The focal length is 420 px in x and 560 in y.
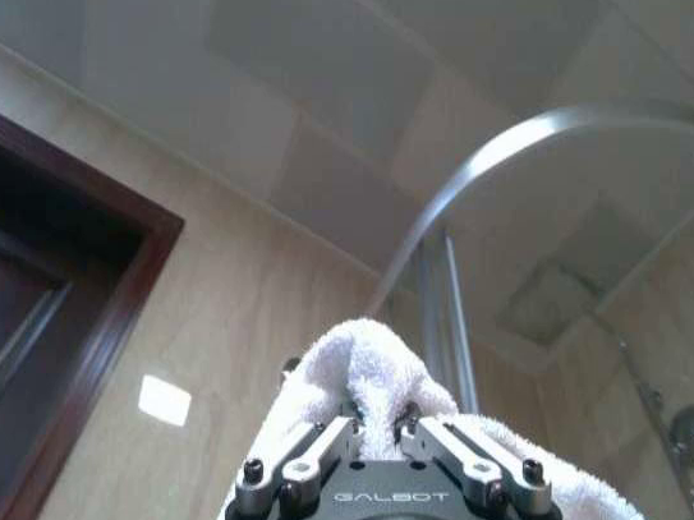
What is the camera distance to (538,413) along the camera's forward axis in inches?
61.67

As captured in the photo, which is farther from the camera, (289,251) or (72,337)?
(289,251)

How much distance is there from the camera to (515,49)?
1.155m

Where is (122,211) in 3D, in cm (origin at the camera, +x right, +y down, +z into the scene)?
(-60.1, -9.7, 113.0)

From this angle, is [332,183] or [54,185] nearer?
[54,185]

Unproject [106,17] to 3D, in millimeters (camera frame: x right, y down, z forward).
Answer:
(-678, -514, 1205)

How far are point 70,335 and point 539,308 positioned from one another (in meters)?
1.212

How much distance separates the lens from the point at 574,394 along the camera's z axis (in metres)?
1.480

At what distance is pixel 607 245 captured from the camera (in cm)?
137.5

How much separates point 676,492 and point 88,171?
1.719 metres

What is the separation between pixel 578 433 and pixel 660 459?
0.274m

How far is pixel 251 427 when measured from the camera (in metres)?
0.986

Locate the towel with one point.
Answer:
(361,354)

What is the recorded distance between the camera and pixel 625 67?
114.5cm

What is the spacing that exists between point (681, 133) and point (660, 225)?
603mm

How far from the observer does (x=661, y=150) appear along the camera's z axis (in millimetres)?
1210

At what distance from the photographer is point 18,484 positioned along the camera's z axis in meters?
0.709
